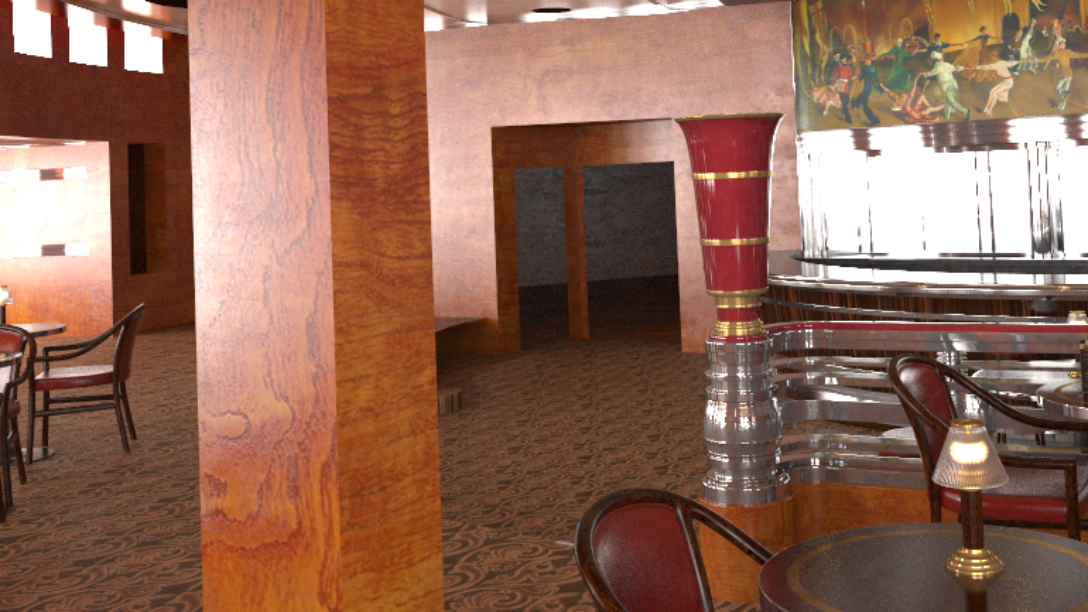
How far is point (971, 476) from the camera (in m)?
2.12
